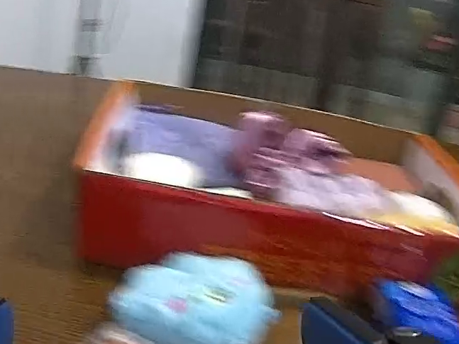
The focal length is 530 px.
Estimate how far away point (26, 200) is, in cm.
42.6
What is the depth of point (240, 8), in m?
1.333
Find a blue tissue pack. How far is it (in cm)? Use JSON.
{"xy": [408, 304], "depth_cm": 32.3}
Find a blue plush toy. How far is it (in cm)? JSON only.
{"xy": [206, 308], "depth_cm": 28.4}
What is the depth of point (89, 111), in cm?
62.8
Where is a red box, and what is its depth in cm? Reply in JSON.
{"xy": [132, 221], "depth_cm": 33.9}
